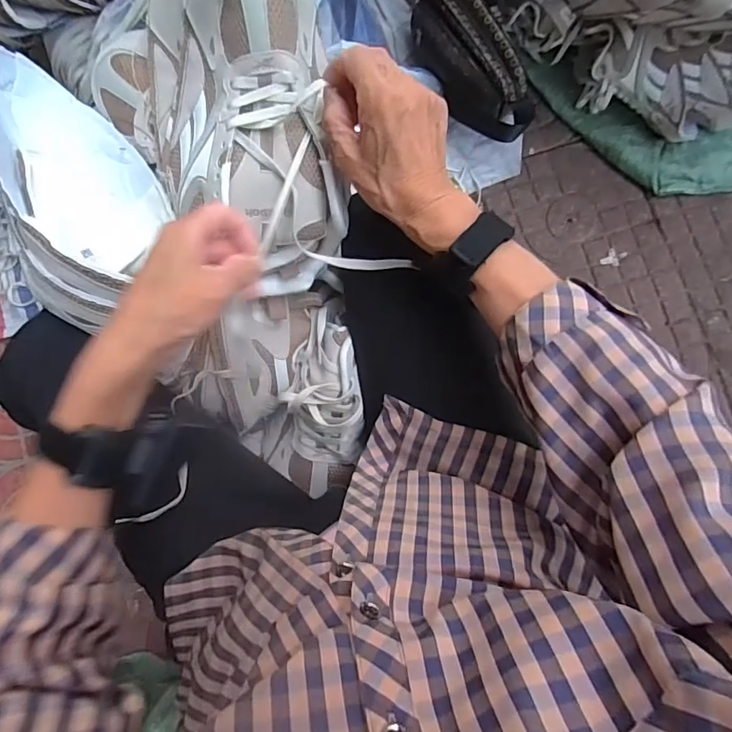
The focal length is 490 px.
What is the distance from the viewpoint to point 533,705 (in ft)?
0.72

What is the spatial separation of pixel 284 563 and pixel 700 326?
76.6 cm

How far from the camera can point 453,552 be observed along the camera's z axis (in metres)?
0.34

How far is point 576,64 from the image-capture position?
0.81 meters

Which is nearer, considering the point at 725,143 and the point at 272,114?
the point at 272,114

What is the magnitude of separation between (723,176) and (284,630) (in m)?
0.91

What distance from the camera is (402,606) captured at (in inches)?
11.70

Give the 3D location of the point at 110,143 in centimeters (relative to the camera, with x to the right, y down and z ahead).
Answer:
(-25.0, -21.8, 43.5)

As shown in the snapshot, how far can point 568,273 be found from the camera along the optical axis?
2.701 feet

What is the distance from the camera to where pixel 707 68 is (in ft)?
2.31

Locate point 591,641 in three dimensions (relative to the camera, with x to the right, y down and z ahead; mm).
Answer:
(96, 119, 236)

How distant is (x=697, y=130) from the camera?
0.79 m

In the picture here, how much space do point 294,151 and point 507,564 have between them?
0.32m

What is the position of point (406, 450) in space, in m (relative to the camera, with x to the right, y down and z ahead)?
(0.031, 0.070, 0.432)

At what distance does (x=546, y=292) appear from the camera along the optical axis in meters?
0.31

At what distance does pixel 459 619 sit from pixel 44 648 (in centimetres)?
22.1

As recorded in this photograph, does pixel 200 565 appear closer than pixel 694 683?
No

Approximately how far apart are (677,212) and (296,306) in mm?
687

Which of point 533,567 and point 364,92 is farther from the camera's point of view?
point 533,567

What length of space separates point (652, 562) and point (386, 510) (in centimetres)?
17.3

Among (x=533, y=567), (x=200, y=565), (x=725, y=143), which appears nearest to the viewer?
(x=533, y=567)

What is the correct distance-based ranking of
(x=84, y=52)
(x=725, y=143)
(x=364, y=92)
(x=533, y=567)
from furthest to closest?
(x=725, y=143) > (x=84, y=52) > (x=533, y=567) > (x=364, y=92)

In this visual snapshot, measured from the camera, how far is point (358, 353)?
450 mm
